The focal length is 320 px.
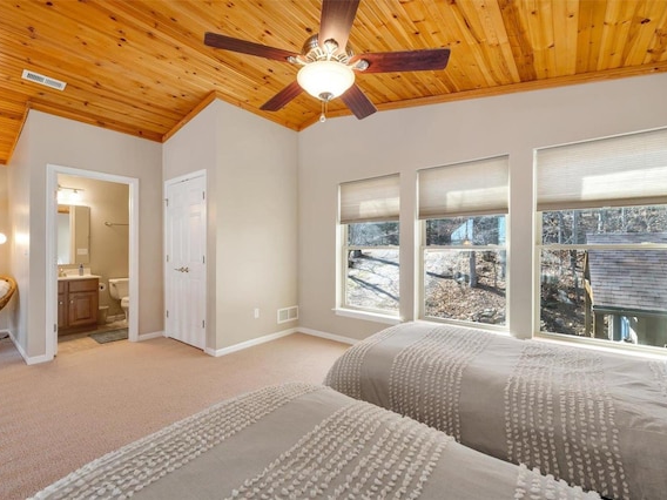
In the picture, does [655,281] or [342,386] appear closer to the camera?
[342,386]

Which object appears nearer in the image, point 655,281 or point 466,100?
point 655,281

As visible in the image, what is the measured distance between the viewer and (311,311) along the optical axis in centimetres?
463

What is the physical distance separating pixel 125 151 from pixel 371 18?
346cm

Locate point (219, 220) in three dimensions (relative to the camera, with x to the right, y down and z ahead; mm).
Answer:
(-1336, -347, 3718)

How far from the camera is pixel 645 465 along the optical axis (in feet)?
3.80

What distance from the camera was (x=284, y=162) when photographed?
459cm

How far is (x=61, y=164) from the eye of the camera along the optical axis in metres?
3.57

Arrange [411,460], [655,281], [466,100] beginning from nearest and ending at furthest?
[411,460] < [655,281] < [466,100]

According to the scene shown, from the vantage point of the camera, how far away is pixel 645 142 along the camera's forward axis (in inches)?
109

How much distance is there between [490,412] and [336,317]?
2998 millimetres

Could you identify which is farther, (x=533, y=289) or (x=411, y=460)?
(x=533, y=289)

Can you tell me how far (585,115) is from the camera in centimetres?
293

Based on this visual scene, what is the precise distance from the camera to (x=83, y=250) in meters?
5.11

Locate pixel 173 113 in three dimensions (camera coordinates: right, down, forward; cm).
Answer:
(-203, -173, 402)

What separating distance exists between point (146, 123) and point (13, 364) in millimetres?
3114

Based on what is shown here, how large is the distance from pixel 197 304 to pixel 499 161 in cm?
376

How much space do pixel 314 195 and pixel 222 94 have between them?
170 centimetres

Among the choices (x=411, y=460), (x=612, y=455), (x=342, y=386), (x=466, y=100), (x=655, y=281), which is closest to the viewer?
(x=411, y=460)

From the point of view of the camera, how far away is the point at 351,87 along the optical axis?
2.27m

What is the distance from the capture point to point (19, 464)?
1831 mm

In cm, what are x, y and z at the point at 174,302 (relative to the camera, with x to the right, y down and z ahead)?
(-215, 71, 430)

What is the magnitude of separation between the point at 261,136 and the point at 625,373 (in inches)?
161
